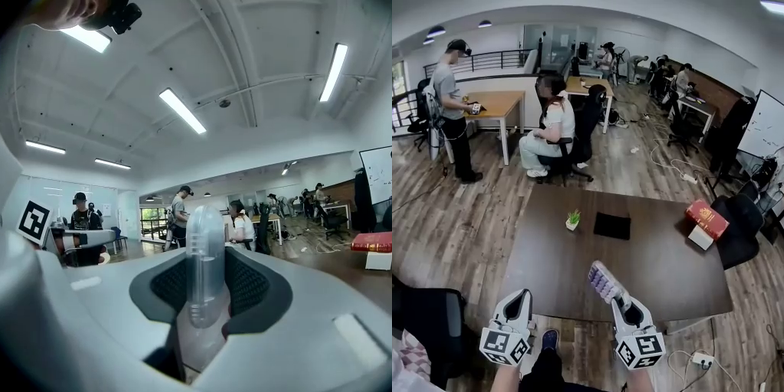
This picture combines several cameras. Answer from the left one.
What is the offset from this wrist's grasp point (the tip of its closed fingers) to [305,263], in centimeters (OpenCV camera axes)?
(63.3, 37.8, 35.4)

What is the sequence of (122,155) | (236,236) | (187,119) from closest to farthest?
1. (236,236)
2. (187,119)
3. (122,155)

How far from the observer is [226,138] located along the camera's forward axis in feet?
10.395

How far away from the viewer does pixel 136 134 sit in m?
3.303

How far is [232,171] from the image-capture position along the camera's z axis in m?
3.046

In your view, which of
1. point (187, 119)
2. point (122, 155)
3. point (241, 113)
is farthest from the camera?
point (122, 155)

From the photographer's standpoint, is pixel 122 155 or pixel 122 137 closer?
pixel 122 137

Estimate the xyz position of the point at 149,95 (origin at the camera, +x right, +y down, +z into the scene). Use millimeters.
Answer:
(-1123, -2195, 2031)

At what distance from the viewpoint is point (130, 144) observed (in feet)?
12.524

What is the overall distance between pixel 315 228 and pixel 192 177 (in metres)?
4.449

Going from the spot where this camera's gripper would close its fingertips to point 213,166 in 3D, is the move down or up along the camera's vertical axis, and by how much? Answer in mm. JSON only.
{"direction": "up", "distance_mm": 935}

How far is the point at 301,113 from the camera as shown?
1949 mm

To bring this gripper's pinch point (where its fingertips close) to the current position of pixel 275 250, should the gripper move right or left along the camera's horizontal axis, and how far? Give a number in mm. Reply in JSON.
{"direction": "right", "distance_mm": 1805}

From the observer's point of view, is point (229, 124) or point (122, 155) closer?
point (229, 124)

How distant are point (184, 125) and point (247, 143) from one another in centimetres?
191.0

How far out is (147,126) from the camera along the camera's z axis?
305.6cm

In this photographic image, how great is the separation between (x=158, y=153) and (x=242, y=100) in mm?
3737

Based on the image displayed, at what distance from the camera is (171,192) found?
18.027 feet

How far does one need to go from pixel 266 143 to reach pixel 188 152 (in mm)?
2492

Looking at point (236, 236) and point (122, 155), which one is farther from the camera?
point (122, 155)

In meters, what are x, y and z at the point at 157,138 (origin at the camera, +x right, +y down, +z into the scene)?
(-1.342, -1.922, 3.641)

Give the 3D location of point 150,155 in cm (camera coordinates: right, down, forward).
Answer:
(-195.3, -170.4, 468.4)

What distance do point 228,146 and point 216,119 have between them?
0.840 meters

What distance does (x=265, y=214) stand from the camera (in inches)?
60.59

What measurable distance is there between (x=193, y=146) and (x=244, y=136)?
5.505 ft

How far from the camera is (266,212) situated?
1.540m

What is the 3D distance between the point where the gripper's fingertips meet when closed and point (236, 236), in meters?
1.649
